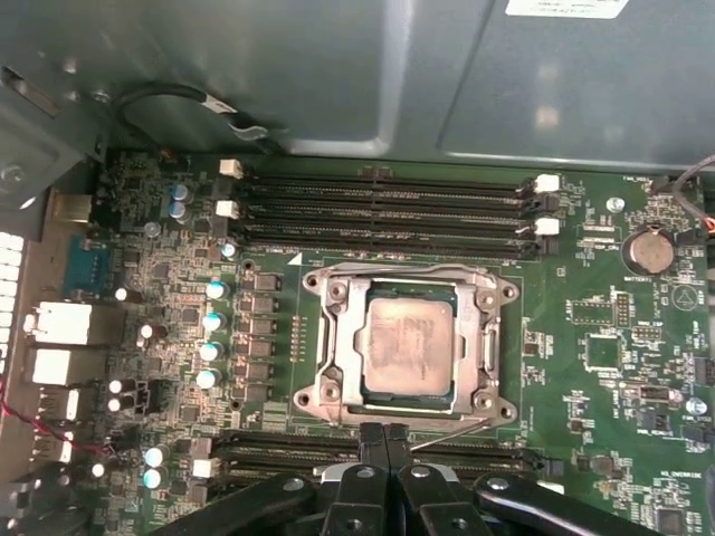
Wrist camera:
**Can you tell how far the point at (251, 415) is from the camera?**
Somewhere near 20.6 centimetres.

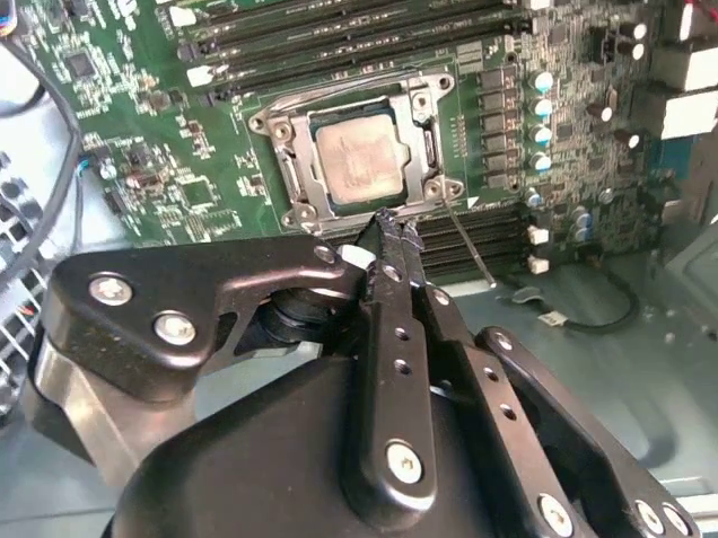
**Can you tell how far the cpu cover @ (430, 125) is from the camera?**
Somewhere near 22.3 centimetres.

